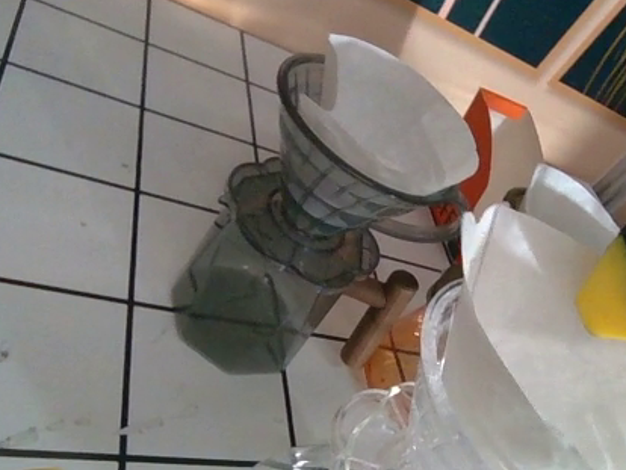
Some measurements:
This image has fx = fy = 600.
In this image, the depth of point (209,37) is roughly 64.0 cm.
The camera's distance to point (213,138) is greater than its distance to point (585,239) by 16.8 cm.
Measured from the camera, point (342,233) is 32.4 cm away.
Point (43,85) has a depth from the camera of 46.7 cm.
From where the picture was taken, point (244,188) is about 33.4 cm away.
